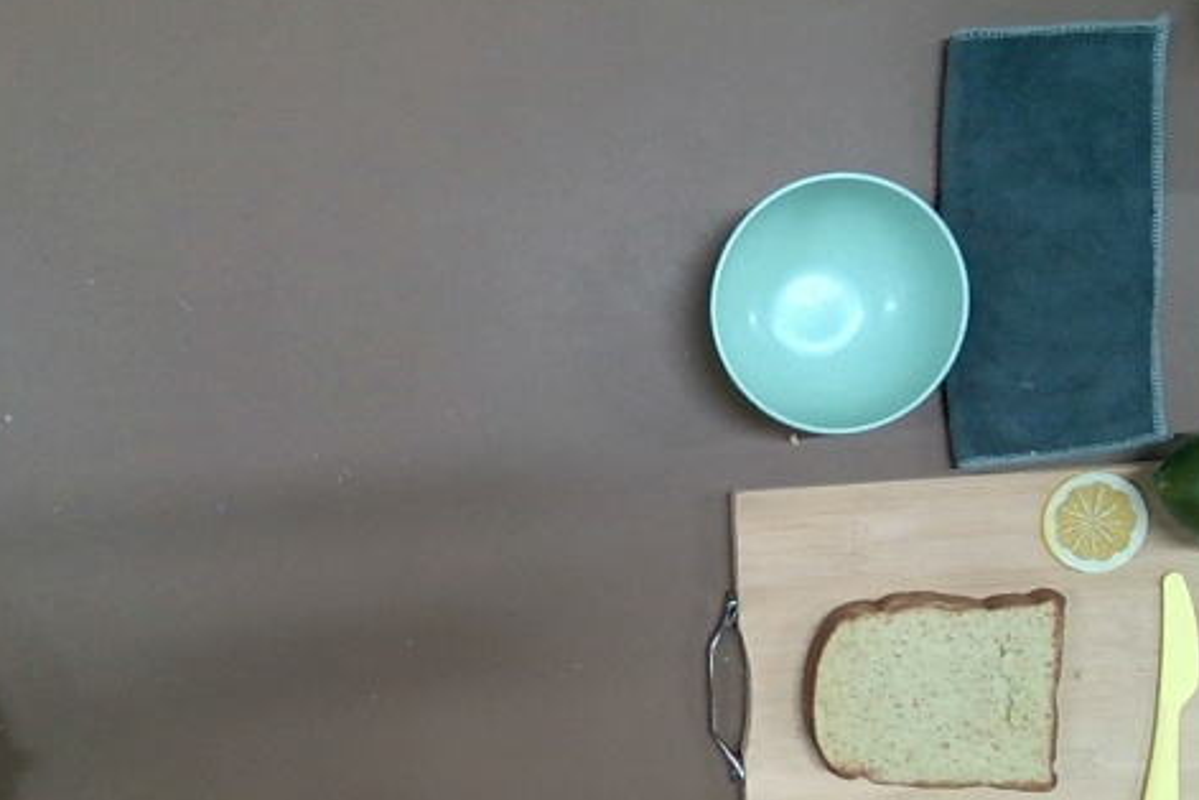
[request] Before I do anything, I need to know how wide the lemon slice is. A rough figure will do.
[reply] About 59 millimeters.
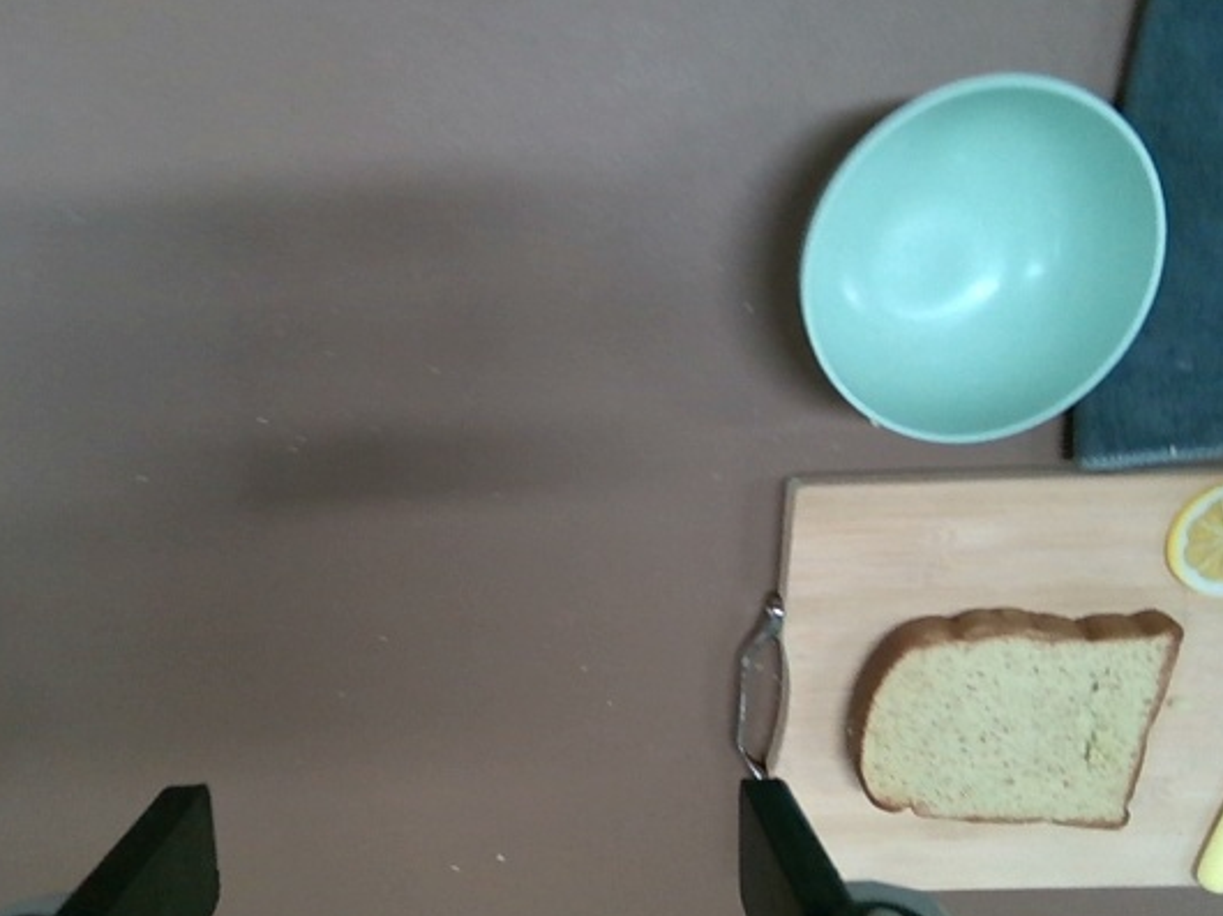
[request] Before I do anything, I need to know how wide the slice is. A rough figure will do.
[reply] About 143 millimeters.
